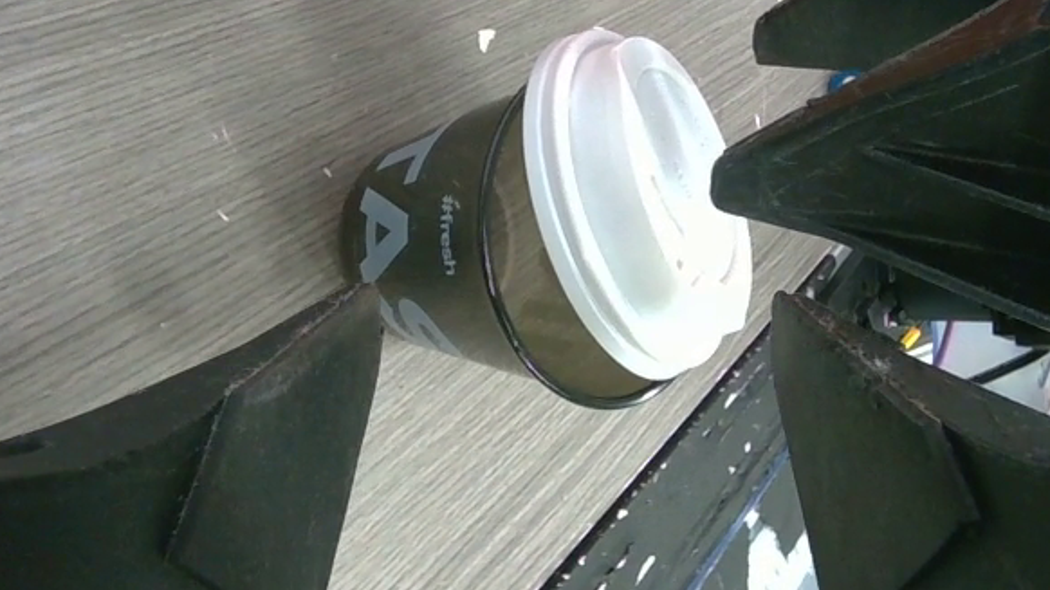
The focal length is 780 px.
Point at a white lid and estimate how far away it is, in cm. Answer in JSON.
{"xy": [646, 248], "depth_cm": 16.6}
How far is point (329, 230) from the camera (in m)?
0.241
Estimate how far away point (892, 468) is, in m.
0.091
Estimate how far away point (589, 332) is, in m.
0.170
